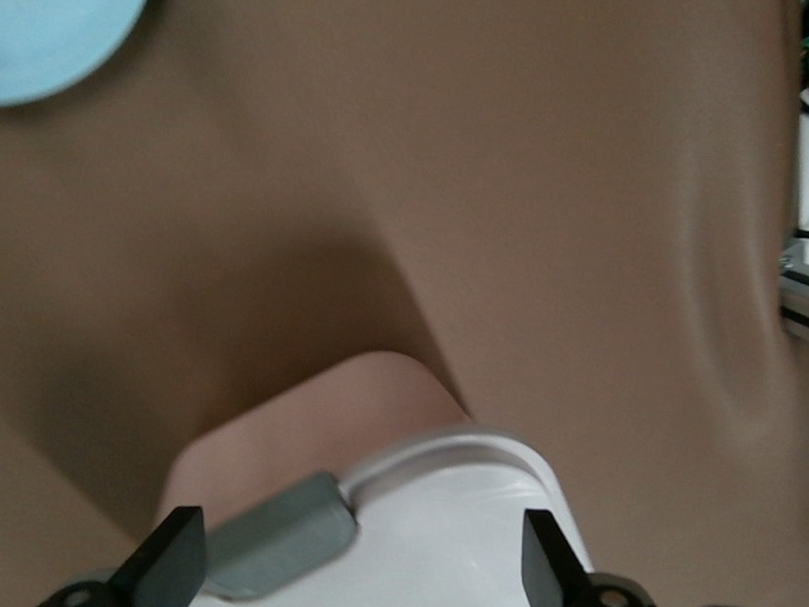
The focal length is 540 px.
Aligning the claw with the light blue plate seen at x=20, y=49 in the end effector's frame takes 16.2 cm to the left and 18.5 cm up.
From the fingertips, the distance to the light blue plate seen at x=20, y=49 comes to 26.5 cm.
